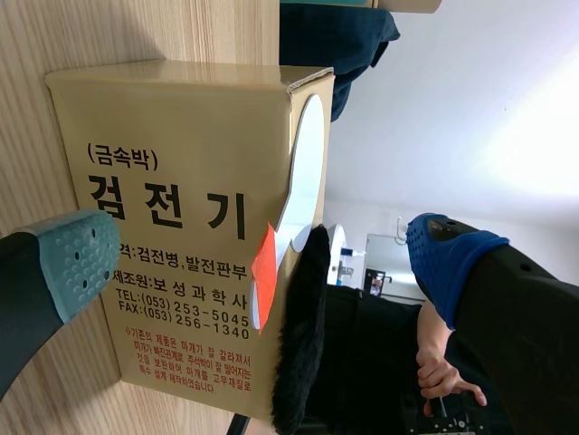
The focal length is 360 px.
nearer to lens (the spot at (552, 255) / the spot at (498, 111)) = the spot at (498, 111)
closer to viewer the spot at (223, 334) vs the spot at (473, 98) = the spot at (223, 334)
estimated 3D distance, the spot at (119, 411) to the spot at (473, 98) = 1464 millimetres
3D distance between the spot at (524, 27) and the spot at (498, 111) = 401 millimetres
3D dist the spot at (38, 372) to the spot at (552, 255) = 2809 millimetres
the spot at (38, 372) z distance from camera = 172 millimetres
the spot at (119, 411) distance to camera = 241 millimetres
